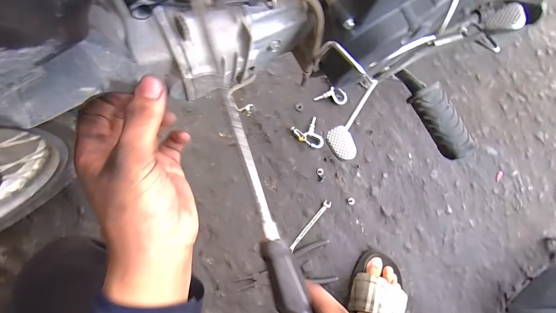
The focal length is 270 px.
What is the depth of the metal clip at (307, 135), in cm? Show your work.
Edges: (311, 120), (322, 146)
Real span ≈ 6.5 cm
Apparent span = √((322 - 311)² + (146 - 120)²) = 28 px
Distance = focal length × real span / apparent span = 270 × 6.5 / 28 = 62.7 cm
